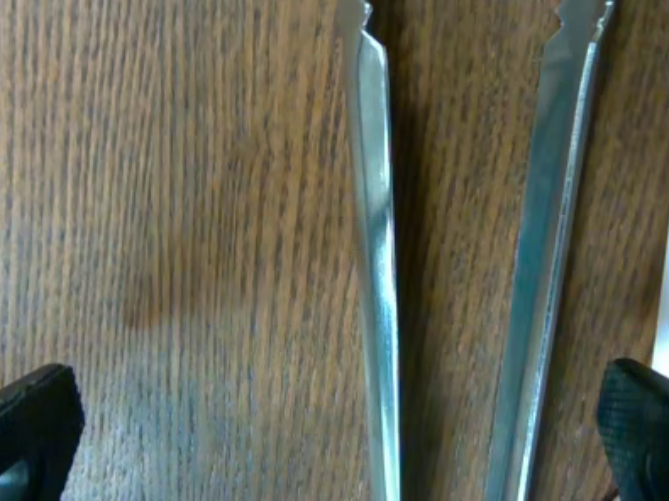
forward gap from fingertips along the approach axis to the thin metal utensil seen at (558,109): 1.0 inches
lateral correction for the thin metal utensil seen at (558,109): right
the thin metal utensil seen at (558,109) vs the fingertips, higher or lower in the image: higher
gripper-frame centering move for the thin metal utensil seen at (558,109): right by 1.5 inches and up by 1.7 inches
